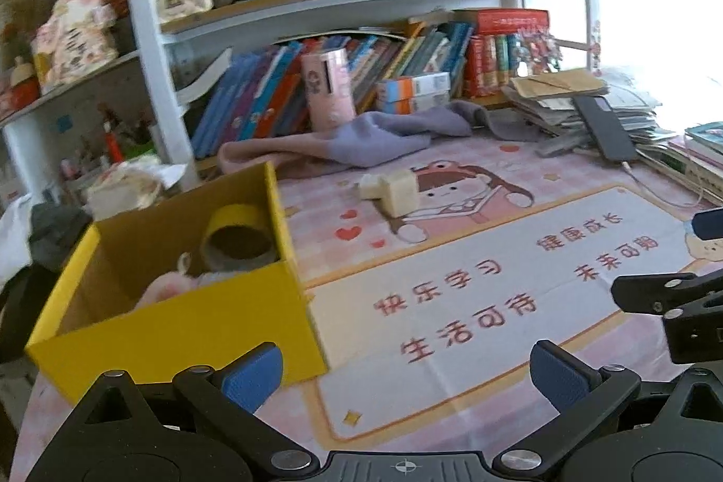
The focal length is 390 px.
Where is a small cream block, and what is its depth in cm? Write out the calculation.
Location: (393, 192)
Edges: (386, 173), (392, 217)
Size in pixels = √((392 − 386)² + (217 − 173)²) = 44 px
Physical size ≈ 5.8 cm
Distance from the camera = focal length × physical size / size in pixels = 390 × 5.8 / 44 = 51.4 cm
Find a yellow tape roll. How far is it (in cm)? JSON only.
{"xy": [238, 239], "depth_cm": 43.1}
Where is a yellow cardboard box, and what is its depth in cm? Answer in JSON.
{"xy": [196, 308], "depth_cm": 23.0}
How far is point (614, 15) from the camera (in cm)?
104.2
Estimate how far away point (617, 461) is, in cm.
5.4
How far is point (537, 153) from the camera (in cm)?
64.4
